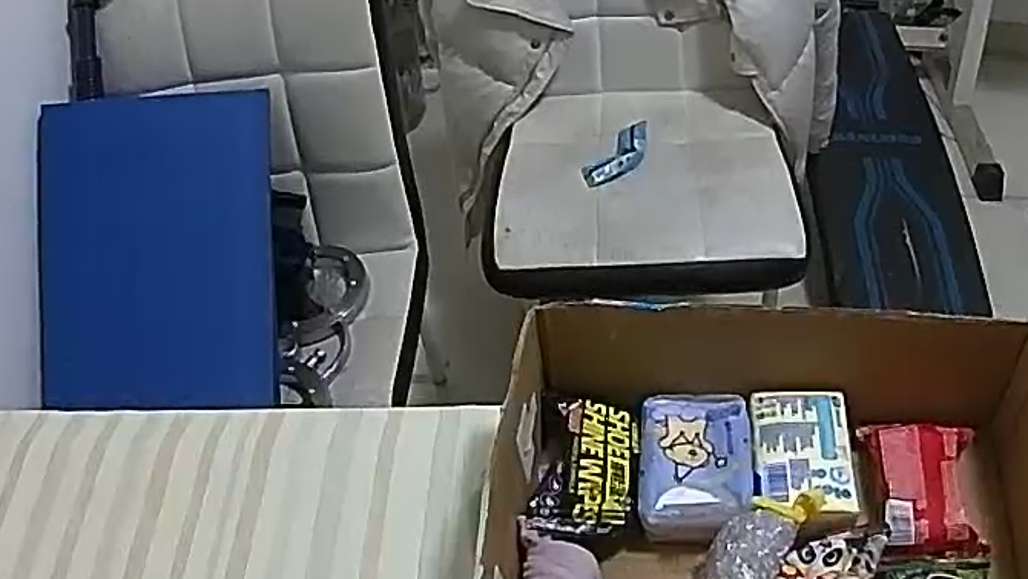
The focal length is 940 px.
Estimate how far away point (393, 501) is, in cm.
63.0
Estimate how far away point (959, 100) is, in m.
2.06
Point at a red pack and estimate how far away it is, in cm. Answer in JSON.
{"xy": [921, 484], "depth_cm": 58.2}
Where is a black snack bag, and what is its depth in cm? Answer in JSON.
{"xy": [596, 487], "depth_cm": 58.2}
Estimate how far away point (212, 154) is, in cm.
102.0
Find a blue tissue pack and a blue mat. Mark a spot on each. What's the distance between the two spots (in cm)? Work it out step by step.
Blue tissue pack: at (695, 469), depth ≈ 59.7 cm
Blue mat: at (151, 238), depth ≈ 99.5 cm
Offset in the image plane ≈ 61.3 cm
Depth offset = 99.5 - 59.7 = 39.8 cm
Distance = sqrt(offset in the image plane^2 + depth offset^2) = sqrt(61.3^2 + 39.8^2) = 73.1 cm
